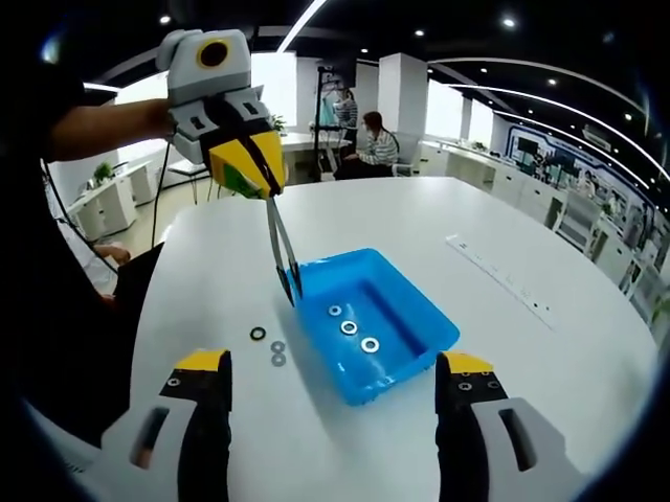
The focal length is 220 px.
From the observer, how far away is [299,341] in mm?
232

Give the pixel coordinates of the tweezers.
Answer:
(276, 245)

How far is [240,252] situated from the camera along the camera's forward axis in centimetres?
36.9

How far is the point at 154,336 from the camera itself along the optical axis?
204mm

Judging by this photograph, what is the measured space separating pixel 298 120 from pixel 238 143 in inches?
171.96

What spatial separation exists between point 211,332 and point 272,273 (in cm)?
13.1

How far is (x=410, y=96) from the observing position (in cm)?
318.9

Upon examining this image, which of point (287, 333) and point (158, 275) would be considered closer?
point (287, 333)

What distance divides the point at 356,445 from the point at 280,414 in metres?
0.074

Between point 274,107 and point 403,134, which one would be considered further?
point 274,107

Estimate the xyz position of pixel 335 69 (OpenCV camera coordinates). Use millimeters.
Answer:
(-4, -1516, 1325)

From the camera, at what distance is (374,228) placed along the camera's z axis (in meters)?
0.455

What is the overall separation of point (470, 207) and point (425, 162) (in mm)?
2868

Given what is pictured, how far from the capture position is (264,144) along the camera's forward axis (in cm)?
12.5

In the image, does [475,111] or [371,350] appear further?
[475,111]

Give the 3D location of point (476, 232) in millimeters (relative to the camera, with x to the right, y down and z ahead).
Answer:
(348, -57, 466)

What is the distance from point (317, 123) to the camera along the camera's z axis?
5.211ft

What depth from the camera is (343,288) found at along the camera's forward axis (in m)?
0.298
